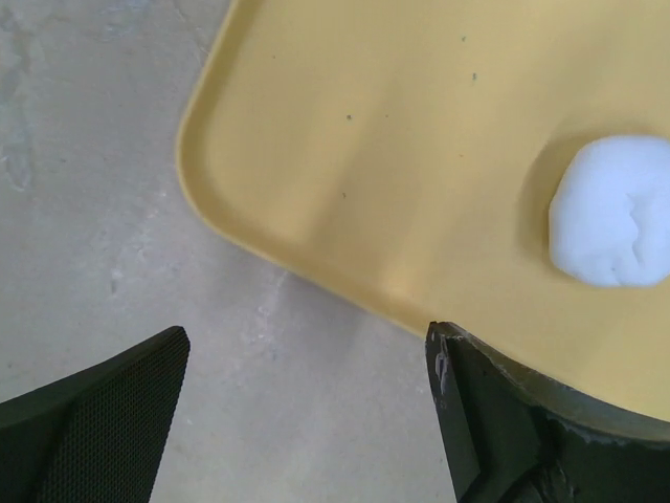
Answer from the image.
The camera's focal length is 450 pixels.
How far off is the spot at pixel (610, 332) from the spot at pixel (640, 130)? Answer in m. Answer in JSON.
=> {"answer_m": 0.086}
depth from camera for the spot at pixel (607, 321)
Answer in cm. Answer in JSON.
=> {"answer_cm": 19.5}
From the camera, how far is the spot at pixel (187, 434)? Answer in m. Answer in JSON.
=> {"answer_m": 0.215}
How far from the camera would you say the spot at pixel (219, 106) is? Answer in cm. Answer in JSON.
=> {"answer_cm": 17.9}
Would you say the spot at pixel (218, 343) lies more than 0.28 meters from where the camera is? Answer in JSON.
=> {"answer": false}
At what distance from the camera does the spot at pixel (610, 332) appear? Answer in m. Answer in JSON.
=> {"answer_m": 0.196}
